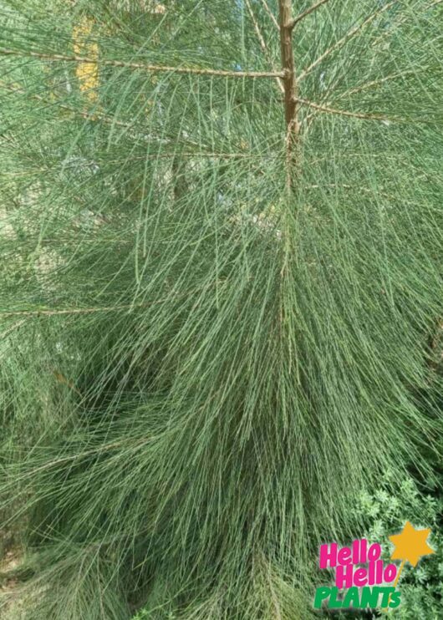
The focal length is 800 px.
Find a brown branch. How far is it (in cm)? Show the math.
Location: (347, 112)
Endpoints: (297, 102), (405, 121)
Span in pixels = √((405 - 297)² + (121 - 102)²) = 110 px
True span ≈ 25.0 cm
Depth = focal length × true span / span in pixels = 800 × 25.0 / 110 = 181.8 cm
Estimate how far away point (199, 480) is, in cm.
227.3
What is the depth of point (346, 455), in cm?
219.0
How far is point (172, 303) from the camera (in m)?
2.109
